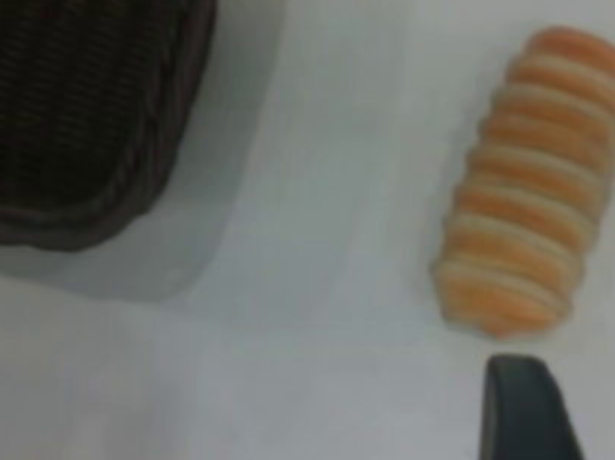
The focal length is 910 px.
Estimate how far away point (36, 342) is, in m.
0.445
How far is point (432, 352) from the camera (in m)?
0.415
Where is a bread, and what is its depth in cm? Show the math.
Position in the image: (536, 182)
Opposite edges: (484, 331), (589, 34)
Size in the image = sqrt((589 - 484)**2 + (331 - 34)**2) = 315 px
Real size ~ 14.2 cm
Distance = focal length * real size / size in the image = 910 * 14.2 / 315 = 41.0 cm
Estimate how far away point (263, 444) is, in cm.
41.2
